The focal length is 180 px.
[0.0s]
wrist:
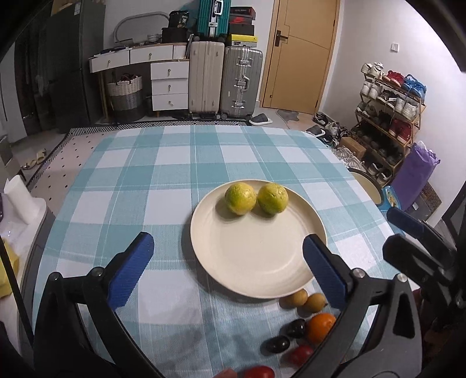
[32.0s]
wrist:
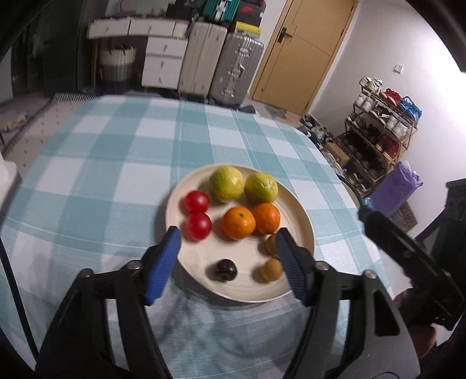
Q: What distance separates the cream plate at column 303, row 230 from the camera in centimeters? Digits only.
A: 23.9
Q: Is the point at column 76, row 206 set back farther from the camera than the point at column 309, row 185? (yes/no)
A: no
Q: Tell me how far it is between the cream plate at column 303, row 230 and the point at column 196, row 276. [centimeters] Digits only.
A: 16.4
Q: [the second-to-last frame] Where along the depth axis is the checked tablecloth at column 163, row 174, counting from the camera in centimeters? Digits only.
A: 33.4
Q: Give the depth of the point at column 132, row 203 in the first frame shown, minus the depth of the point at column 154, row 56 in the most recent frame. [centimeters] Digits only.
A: -87.0
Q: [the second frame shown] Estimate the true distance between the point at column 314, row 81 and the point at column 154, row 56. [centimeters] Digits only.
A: 199.8
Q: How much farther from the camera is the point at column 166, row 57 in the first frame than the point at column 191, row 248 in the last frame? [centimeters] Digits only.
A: 100.9
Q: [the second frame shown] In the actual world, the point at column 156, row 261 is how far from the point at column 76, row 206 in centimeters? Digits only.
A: 18.7
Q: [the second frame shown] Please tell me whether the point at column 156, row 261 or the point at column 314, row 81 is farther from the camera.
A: point at column 314, row 81
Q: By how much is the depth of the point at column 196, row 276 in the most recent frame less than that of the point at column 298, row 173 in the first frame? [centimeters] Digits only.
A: 22.6
